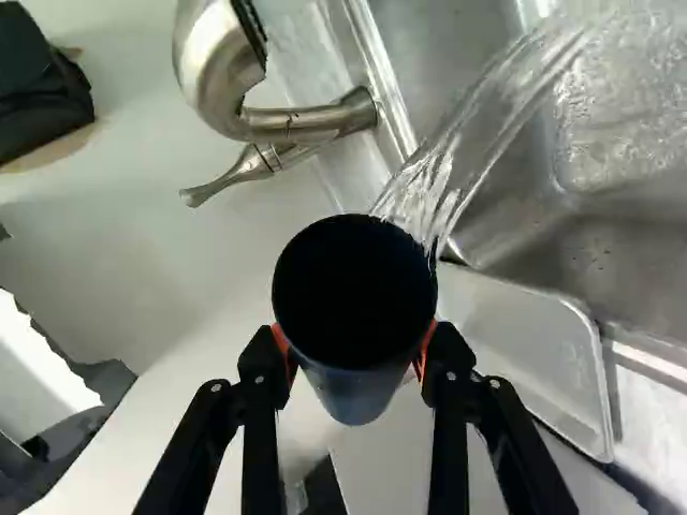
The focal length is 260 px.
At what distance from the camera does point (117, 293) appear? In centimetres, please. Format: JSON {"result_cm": 39.1}
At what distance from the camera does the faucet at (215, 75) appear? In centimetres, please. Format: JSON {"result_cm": 14.0}
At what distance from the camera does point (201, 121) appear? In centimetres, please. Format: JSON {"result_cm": 38.1}
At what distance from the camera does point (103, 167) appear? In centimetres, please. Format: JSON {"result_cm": 35.5}
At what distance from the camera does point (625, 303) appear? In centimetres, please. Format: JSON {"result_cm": 21.7}
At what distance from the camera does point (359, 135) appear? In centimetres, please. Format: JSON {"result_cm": 42.4}
